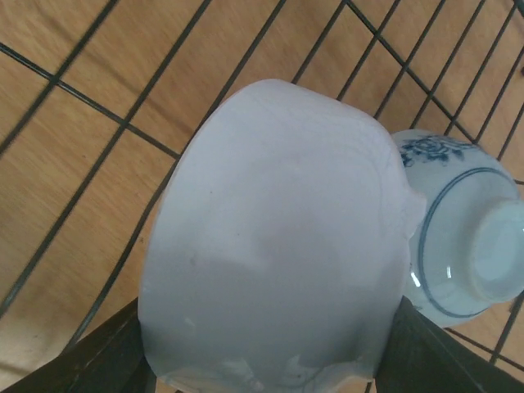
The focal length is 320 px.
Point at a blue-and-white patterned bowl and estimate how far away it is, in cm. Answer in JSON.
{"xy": [467, 246], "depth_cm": 14.8}
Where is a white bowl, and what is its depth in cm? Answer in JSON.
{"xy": [277, 264], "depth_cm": 7.2}
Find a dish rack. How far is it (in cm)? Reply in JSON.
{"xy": [13, 291], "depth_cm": 13.7}
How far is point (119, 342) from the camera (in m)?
0.066
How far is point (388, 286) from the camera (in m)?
0.082
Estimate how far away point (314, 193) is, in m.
0.076
